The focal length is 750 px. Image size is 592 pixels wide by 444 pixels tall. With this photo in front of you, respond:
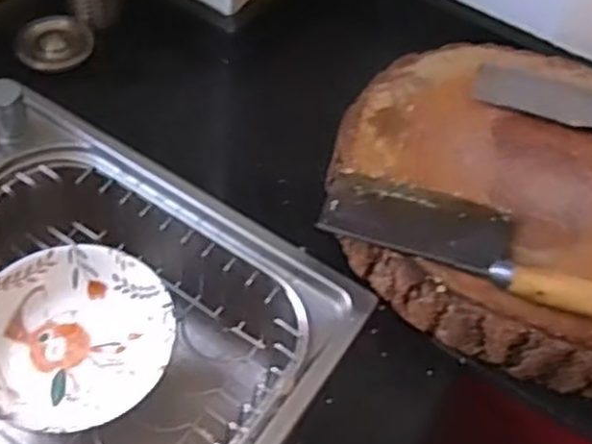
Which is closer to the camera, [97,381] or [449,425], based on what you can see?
[97,381]

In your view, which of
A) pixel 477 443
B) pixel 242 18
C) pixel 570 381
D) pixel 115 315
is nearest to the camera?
pixel 570 381

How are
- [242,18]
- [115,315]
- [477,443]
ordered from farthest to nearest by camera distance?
1. [477,443]
2. [242,18]
3. [115,315]

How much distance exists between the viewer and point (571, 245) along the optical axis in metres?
0.646

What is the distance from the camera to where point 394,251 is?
0.633 meters

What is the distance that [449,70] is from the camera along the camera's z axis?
754 millimetres

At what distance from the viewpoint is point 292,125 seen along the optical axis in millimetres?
819

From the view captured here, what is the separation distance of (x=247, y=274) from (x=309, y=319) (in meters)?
0.073

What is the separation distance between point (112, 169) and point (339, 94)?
0.857ft

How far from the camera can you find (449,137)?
0.709 m

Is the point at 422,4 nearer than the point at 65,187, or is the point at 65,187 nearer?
the point at 65,187

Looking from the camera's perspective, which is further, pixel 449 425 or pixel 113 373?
pixel 449 425

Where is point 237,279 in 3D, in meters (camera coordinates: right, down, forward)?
(-0.054, 0.053, 0.695)

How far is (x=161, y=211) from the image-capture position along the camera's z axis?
0.717 metres

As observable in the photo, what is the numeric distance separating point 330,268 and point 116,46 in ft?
1.203

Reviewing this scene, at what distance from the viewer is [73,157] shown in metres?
0.739

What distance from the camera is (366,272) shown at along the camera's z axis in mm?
669

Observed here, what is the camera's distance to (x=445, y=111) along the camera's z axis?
2.375 feet

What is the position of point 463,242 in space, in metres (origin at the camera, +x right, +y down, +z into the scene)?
(0.138, 0.017, 0.627)

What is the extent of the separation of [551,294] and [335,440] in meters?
0.202

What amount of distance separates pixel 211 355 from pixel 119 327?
0.125 meters

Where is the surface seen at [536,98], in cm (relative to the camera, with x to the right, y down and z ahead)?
(23.4, -12.1, 74.3)

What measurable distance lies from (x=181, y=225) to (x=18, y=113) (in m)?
0.194
